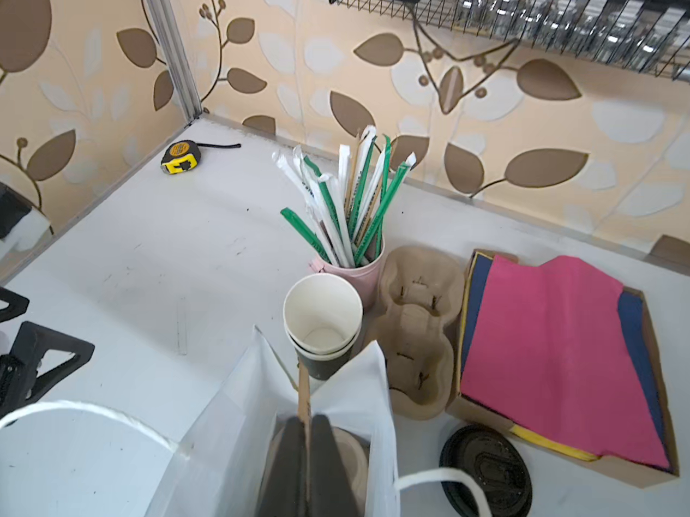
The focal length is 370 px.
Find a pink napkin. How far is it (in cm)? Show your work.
Pixel: (551, 371)
Opposite edges: (559, 443), (604, 273)
Size in the image = √((604 − 559)² + (443 − 273)²) = 176 px
Real size ≈ 20.5 cm
Distance from the camera = focal length × real size / size in the image = 370 × 20.5 / 176 = 43.1 cm
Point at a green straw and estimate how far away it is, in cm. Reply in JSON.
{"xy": [318, 246], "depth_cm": 47.3}
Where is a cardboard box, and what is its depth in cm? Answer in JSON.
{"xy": [635, 474], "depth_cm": 37.0}
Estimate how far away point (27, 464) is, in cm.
45.0
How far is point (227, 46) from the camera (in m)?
0.74
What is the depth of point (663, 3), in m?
0.29
